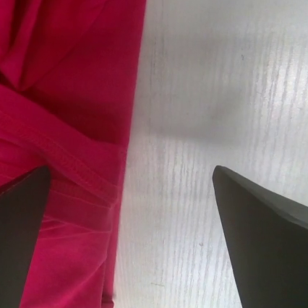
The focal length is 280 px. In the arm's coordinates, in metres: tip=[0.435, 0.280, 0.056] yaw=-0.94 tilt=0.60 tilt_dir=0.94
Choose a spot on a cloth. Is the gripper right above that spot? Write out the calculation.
Cloth: at (8, 72)
Spot straight below the gripper: (141, 144)
Error right in the picture ~ -0.073 m
Error up in the picture ~ 0.048 m
Picture right, in the arm's axes = (cos(yaw), sin(yaw)) = (cos(-0.94), sin(-0.94)) = (0.590, -0.808)
Picture up, in the arm's axes = (-sin(yaw), cos(yaw)) = (0.808, 0.590)
Move = error right * picture right + error up * picture up = -0.073 * (0.590, -0.808) + 0.048 * (0.808, 0.590) = (-0.004, 0.087) m
New position = tip + move = (0.435, 0.280) + (-0.004, 0.087) = (0.431, 0.367) m
Length of the move = sqrt((-0.004)**2 + 0.087**2) = 0.087 m
Lined up (within 0.02 m)? 0.087 >= 0.02, so no
